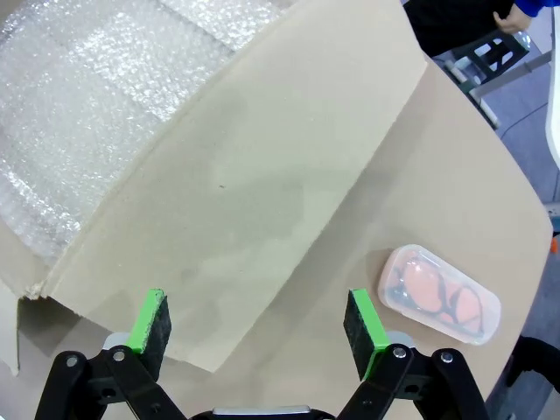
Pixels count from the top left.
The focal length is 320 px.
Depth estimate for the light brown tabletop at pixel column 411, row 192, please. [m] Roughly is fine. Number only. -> 0.29
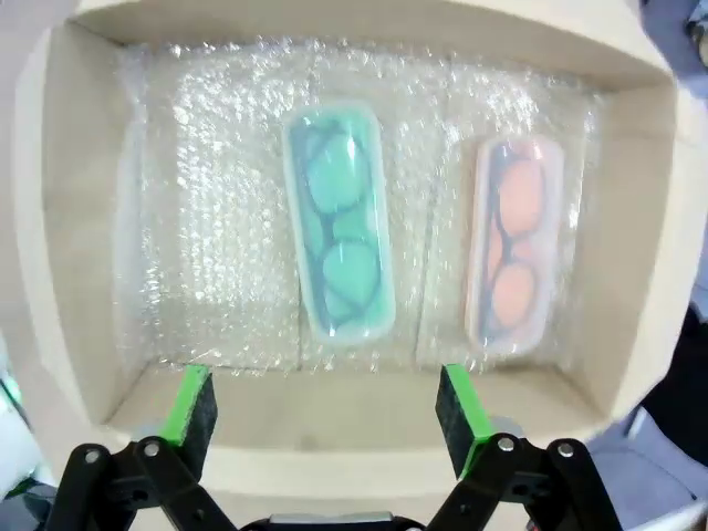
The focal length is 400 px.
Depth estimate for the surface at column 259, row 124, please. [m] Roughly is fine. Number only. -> 0.25
